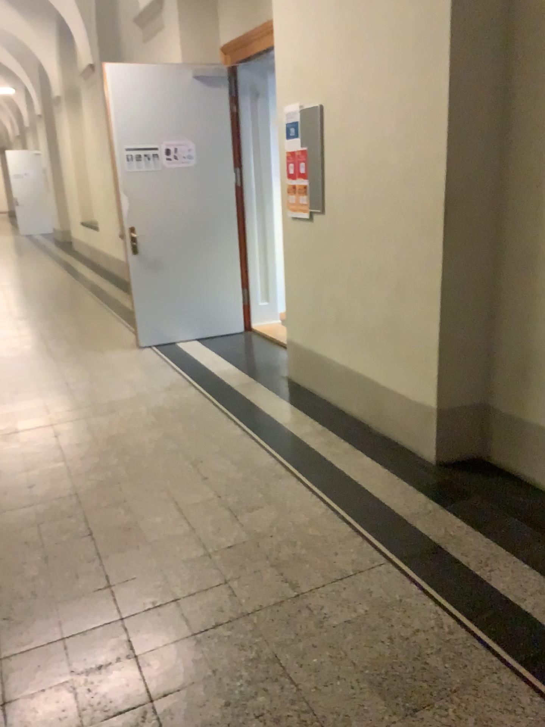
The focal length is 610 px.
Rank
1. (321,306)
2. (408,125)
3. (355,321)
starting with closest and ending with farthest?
(408,125) → (355,321) → (321,306)

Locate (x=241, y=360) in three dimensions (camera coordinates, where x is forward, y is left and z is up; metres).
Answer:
(4.93, 0.24, -0.04)

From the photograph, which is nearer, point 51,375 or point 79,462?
point 79,462

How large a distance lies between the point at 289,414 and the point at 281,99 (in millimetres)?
2042

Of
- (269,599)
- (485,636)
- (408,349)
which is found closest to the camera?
(485,636)

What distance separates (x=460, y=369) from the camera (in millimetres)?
3004

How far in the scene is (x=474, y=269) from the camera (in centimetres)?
287

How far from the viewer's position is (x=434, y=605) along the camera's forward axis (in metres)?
2.13

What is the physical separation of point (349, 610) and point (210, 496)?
0.99 meters

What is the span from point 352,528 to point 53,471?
1.63m

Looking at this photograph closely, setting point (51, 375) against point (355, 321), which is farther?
point (51, 375)

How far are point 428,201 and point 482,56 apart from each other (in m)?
0.63

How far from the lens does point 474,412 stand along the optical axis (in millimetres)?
3102

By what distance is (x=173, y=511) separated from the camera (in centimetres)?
280

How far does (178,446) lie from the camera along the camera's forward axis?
347 centimetres

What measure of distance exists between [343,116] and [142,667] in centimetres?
283

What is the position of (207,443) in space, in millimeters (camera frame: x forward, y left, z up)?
(3498, 369, -504)

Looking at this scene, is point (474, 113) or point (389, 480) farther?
point (389, 480)

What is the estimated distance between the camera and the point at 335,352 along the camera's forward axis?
3.88 meters

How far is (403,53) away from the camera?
2.84 m

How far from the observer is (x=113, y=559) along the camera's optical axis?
2467 mm

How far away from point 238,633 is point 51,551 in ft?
3.19

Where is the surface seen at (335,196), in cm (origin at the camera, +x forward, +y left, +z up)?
(359, -38, 94)
